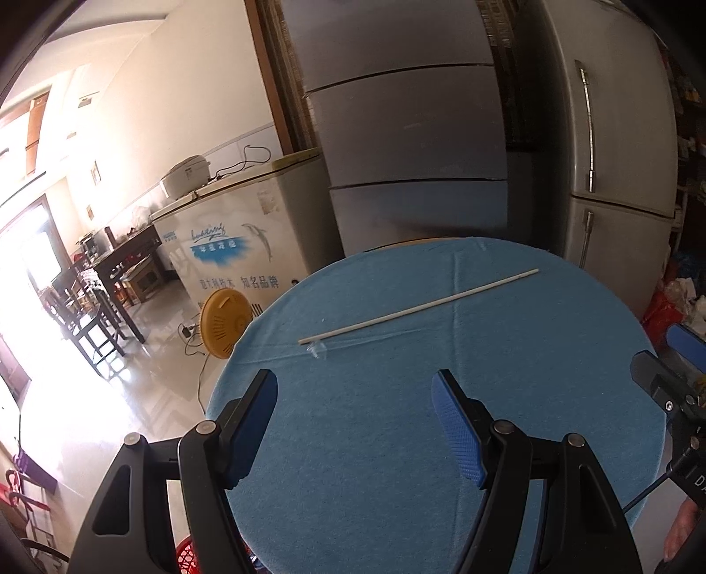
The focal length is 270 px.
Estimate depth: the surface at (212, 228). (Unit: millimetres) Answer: Approximately 1161 millimetres.
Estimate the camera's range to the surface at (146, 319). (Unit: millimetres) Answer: Roughly 2117 millimetres from the viewpoint.
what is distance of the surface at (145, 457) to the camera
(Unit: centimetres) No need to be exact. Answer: The surface at (145, 457) sits about 6 centimetres away.
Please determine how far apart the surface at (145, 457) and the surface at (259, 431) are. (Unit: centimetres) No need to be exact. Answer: About 4 centimetres apart.
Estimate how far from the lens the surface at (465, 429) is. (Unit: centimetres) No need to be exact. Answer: Looks like 7 centimetres.
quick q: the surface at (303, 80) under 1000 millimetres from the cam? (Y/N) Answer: Y.
